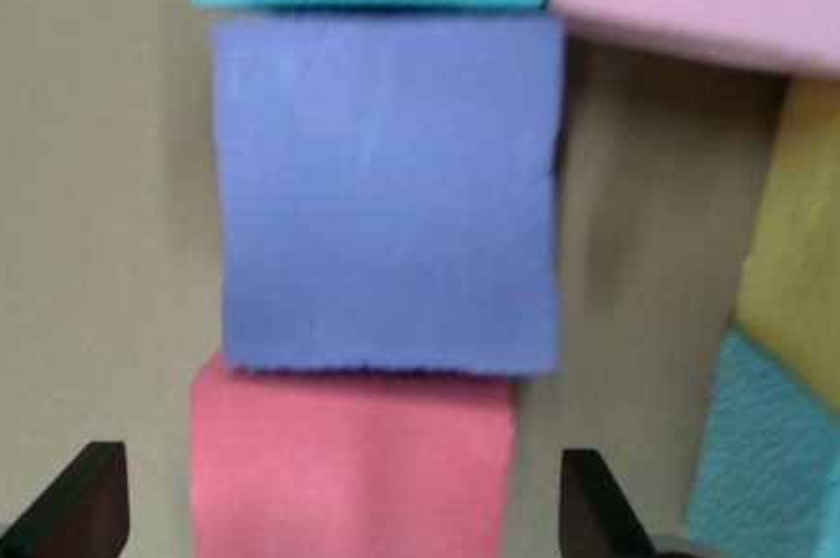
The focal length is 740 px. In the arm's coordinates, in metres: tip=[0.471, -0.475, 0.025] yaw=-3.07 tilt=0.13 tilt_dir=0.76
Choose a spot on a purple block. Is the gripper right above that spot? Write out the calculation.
Purple block: at (388, 139)
Where the gripper would land: (345, 487)
Offset right in the image: about 0.014 m
Offset up in the image: about 0.079 m
Image right, in the arm's axes = (cos(yaw), sin(yaw)) = (cos(-3.07), sin(-3.07)) = (-0.997, -0.072)
Image up, in the arm's axes = (-sin(yaw), cos(yaw)) = (0.072, -0.997)
Move = offset right * image right + offset up * image up = 0.014 * (-0.997, -0.072) + 0.079 * (0.072, -0.997) = (-0.008, -0.080) m
Target = tip + move = (0.471, -0.475) + (-0.008, -0.080) = (0.463, -0.555) m
Distance to move = sqrt((-0.008)^2 + (-0.080)^2) = 0.080 m
Lined up (within 0.02 m)? 0.080 >= 0.02, so no
